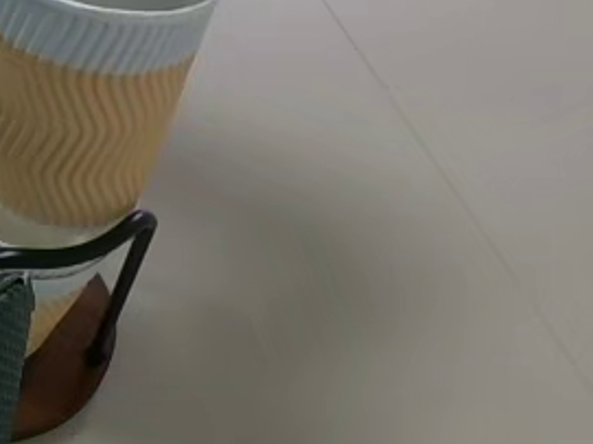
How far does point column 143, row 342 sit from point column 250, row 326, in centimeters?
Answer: ~5.6 cm
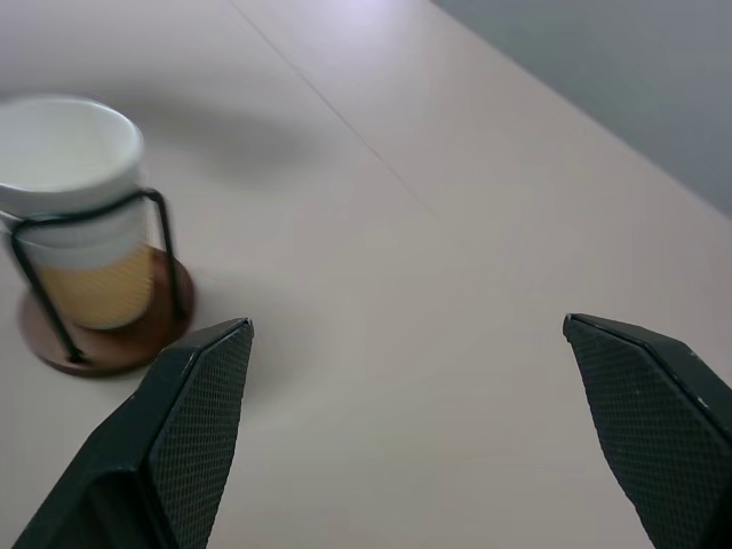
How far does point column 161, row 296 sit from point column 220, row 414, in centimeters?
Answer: ~26.7 cm
